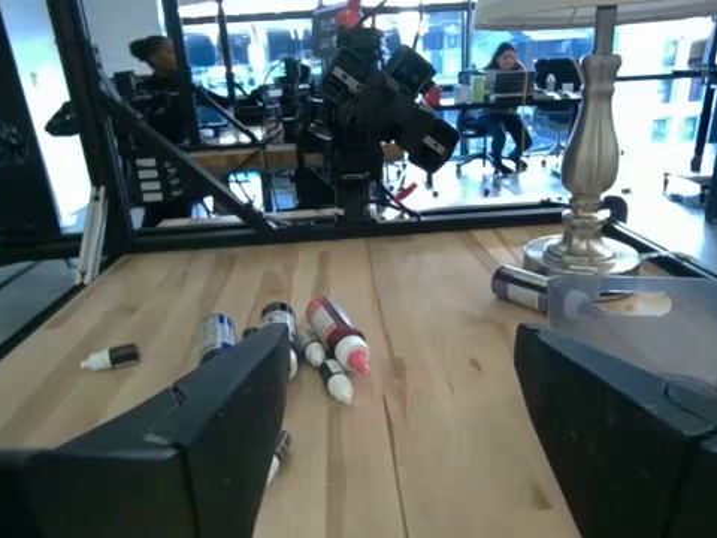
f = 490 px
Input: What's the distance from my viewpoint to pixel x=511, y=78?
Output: Approx. 390.5 centimetres
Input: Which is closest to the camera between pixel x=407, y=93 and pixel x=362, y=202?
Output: Pixel x=407, y=93
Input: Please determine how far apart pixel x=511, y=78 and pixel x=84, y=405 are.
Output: Approx. 414.9 centimetres
